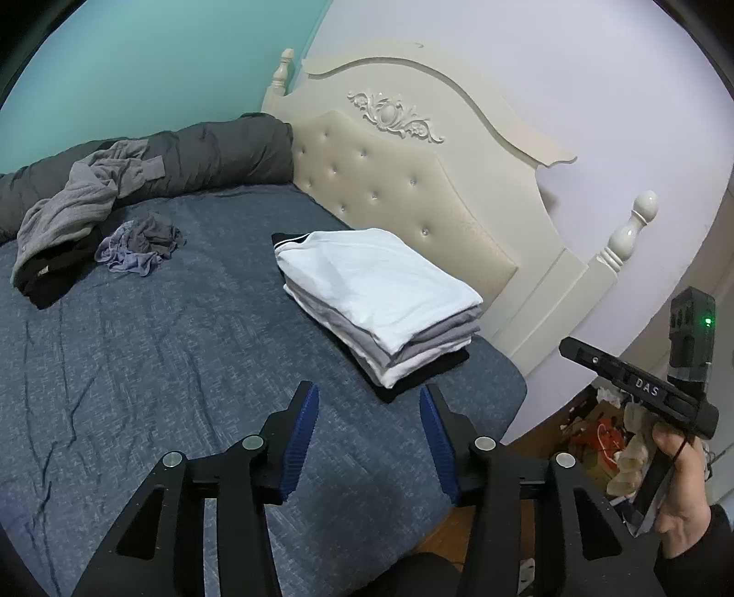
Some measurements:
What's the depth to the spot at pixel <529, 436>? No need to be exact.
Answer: About 1.26 m
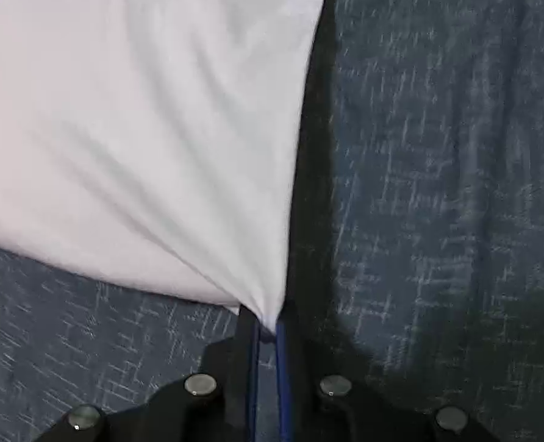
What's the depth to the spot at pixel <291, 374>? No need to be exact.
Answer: About 0.09 m
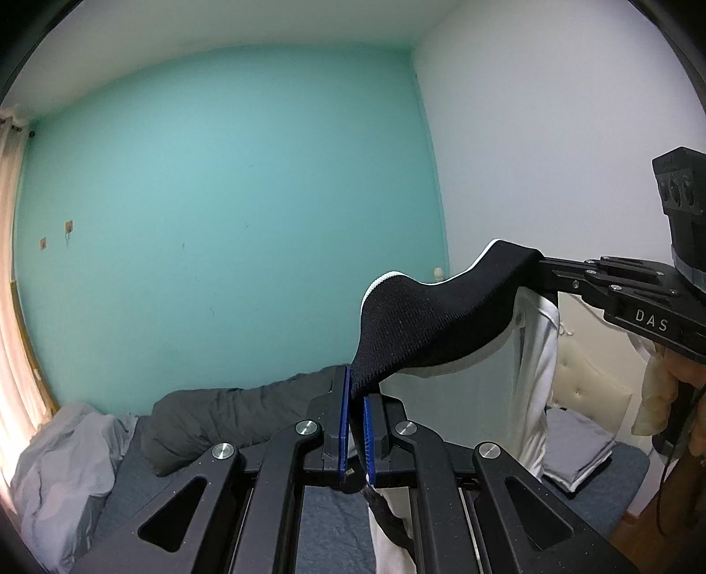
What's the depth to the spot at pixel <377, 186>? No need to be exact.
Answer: About 1.52 m
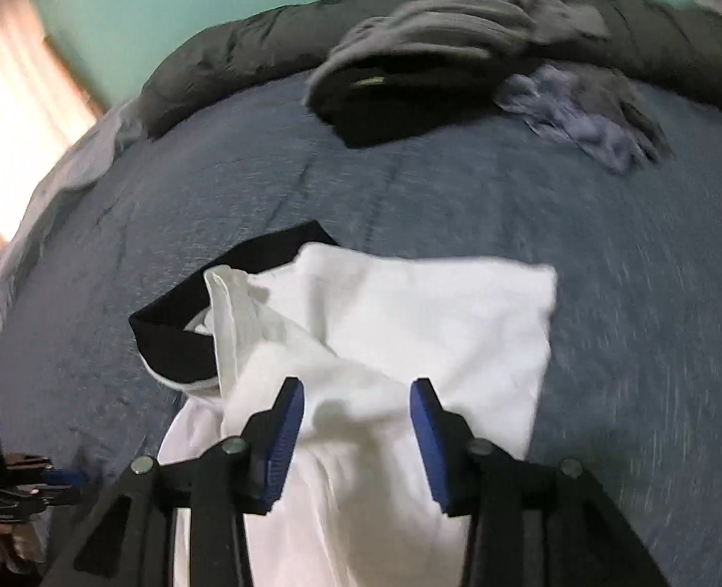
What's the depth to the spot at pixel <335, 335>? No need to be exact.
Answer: About 0.20 m
